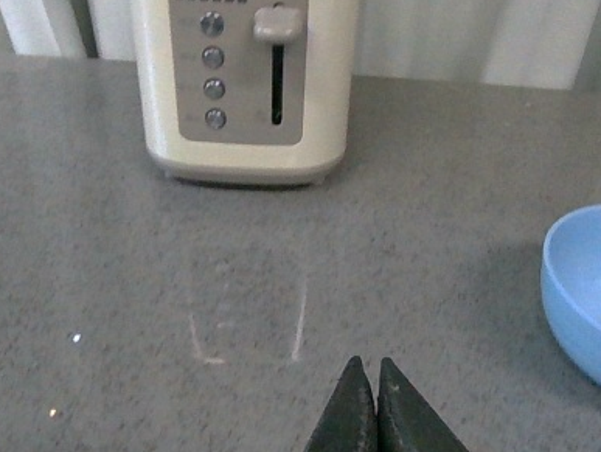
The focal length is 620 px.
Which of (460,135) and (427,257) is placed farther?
(460,135)

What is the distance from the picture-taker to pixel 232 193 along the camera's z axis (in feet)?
1.55

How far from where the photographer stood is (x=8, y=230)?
422 millimetres

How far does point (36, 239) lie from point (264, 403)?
20.9 centimetres

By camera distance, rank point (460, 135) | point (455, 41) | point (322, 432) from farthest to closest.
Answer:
point (455, 41) > point (460, 135) > point (322, 432)

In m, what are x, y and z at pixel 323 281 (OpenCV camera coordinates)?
(0.015, 0.035, 0.386)

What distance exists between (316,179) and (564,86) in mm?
369

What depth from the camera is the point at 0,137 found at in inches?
21.46

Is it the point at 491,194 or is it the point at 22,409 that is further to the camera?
the point at 491,194

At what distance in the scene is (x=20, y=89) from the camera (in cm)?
64.1

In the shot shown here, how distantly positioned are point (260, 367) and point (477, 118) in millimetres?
398

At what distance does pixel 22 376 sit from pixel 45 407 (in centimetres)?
2.7

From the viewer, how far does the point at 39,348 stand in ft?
1.07

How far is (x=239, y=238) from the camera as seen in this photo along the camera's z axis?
424 millimetres

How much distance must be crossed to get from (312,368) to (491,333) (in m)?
0.11

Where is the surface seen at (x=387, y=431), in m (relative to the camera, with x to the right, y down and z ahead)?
(0.012, 0.027, 0.081)

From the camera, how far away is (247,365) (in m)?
0.32

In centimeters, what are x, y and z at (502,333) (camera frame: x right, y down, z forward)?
(11.5, 6.1, 35.1)

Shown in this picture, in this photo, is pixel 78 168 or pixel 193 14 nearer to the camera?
pixel 193 14

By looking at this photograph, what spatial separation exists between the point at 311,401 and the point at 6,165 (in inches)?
13.41

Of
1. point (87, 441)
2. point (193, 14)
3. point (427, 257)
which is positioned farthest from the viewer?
point (427, 257)

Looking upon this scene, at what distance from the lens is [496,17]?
645 mm

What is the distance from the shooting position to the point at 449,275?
39.6cm
